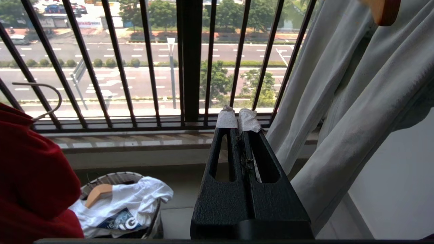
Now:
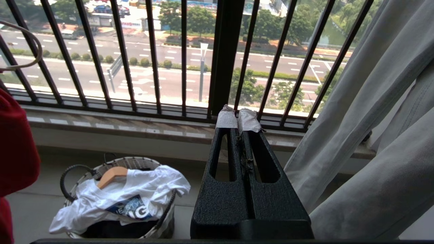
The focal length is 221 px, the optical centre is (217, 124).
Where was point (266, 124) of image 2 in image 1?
hidden
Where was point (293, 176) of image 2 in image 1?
hidden
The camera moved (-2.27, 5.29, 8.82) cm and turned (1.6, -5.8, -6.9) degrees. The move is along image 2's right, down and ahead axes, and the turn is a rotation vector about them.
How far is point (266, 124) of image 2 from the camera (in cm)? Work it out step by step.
Same point in image 1: hidden, so can't triangulate
Depth ≈ 105.3 cm
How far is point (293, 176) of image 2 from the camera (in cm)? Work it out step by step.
Same point in image 1: hidden, so can't triangulate
Depth ≈ 59.5 cm
